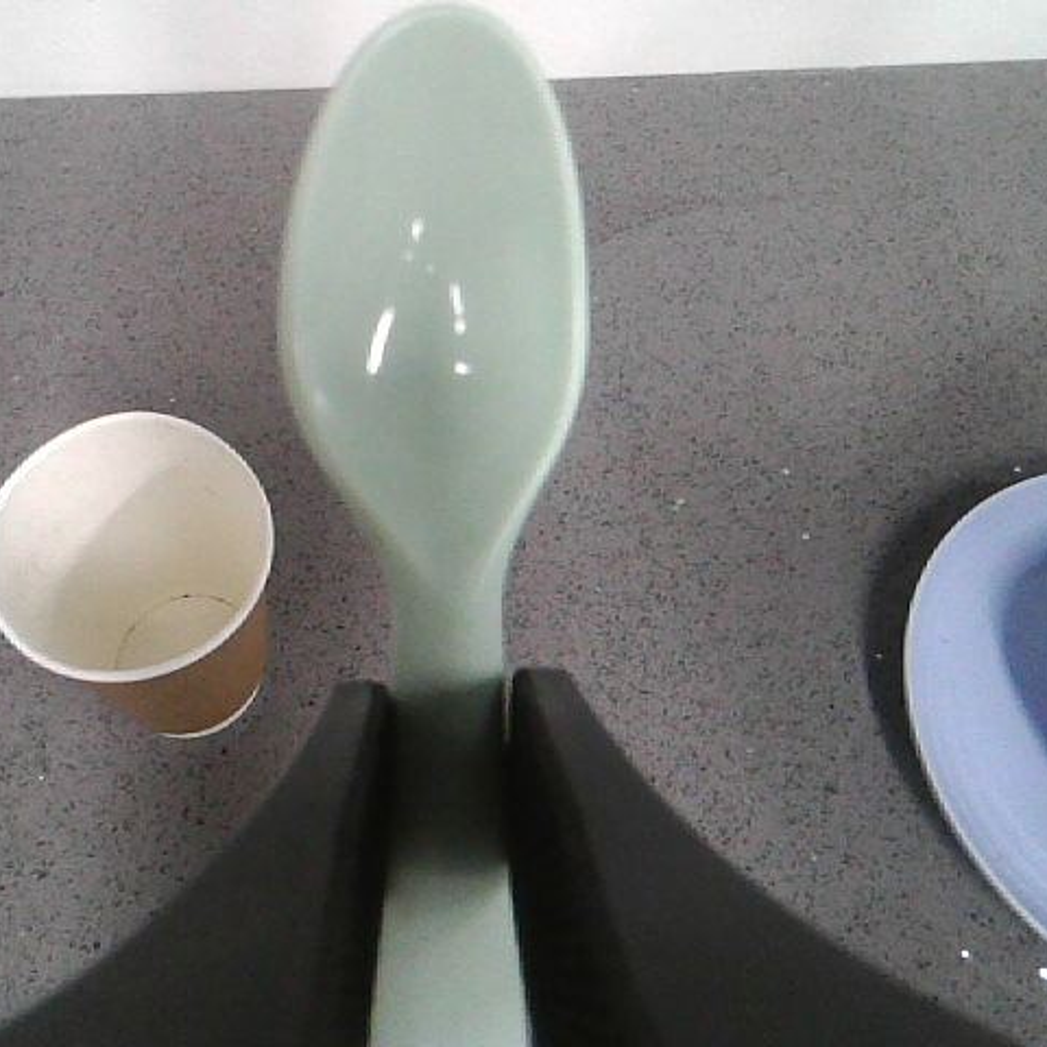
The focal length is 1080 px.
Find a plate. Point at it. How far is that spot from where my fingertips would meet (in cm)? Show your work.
Where the fingertips would meet: at (450, 744), depth: about 12.0 cm
Plate: at (1017, 583), depth: about 46.9 cm
Ahead = object depth - fingertip depth = 46.9 - 12.0 = 34.9 cm
Right of the fingertips: about 24.5 cm
Down from the fingertips: about 1.7 cm
Total distance = sqrt(ahead^2 + right^2 + down^2) = sqrt(34.9^2 + 24.5^2 + 1.7^2) = 42.7 cm
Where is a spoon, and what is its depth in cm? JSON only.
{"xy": [435, 278], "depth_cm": 12.3}
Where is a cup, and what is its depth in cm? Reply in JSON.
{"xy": [125, 544], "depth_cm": 40.2}
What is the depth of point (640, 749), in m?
0.44
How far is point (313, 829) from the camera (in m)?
0.08
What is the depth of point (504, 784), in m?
0.11
